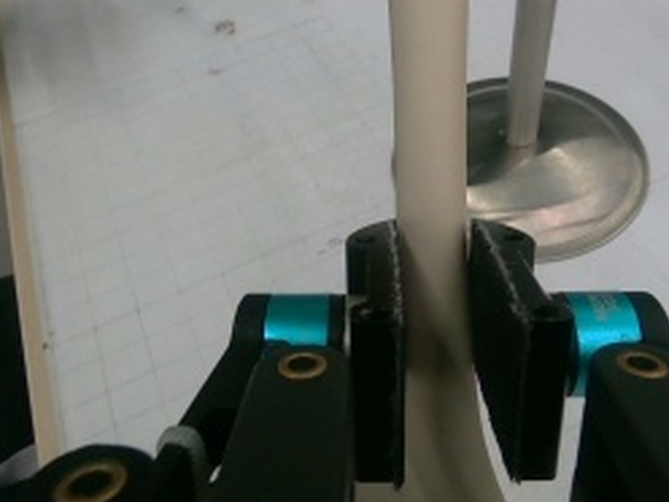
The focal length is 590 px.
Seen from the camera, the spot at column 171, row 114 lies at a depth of 0.420m.
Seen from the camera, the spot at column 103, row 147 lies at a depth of 0.411m.
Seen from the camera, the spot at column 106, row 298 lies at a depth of 0.333m.
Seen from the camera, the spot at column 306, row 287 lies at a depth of 0.312m.
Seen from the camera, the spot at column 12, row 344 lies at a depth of 0.425m.
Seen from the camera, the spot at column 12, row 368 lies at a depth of 0.417m.
